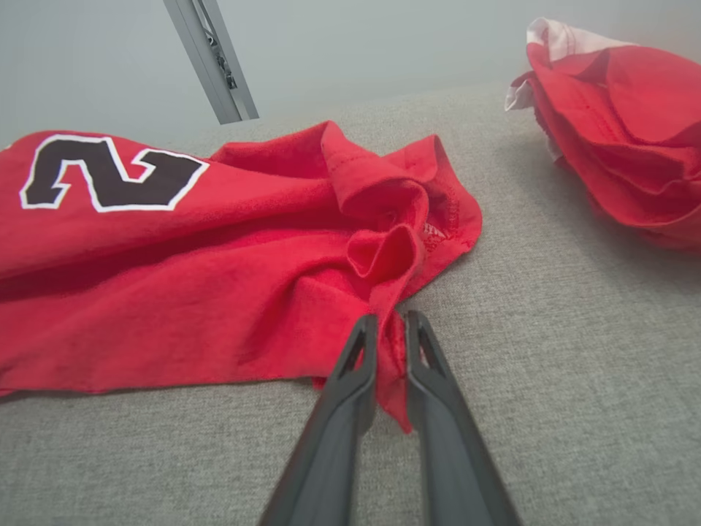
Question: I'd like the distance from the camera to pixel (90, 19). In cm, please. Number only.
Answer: 58.7

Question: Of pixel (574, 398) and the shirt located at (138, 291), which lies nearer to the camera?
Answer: pixel (574, 398)

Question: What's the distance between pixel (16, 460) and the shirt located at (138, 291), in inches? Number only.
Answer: 3.4

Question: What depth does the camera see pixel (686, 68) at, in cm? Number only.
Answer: 19.7

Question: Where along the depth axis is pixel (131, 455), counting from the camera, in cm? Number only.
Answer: 13.6

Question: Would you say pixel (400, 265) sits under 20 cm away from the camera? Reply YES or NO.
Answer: YES

